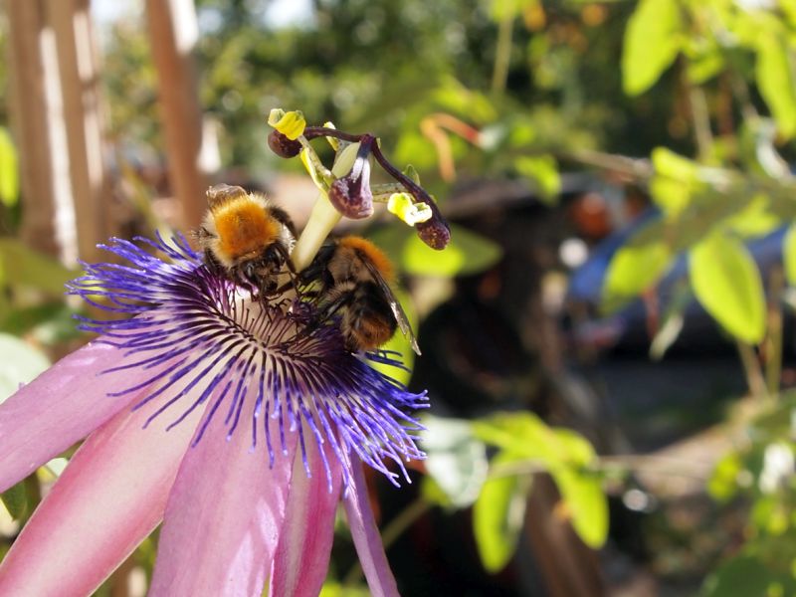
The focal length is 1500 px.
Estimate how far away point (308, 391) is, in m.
0.146
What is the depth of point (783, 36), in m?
0.214
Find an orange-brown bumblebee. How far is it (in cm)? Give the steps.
Position in the image: (356, 293)
Opposite edges: (324, 244), (418, 353)
Apparent size = √((418 - 324)² + (353 - 244)²) = 144 px
Actual size ≈ 1.4 cm
Depth = focal length × actual size / apparent size = 1500 × 1.4 / 144 = 14.6 cm
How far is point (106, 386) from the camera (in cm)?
13.3
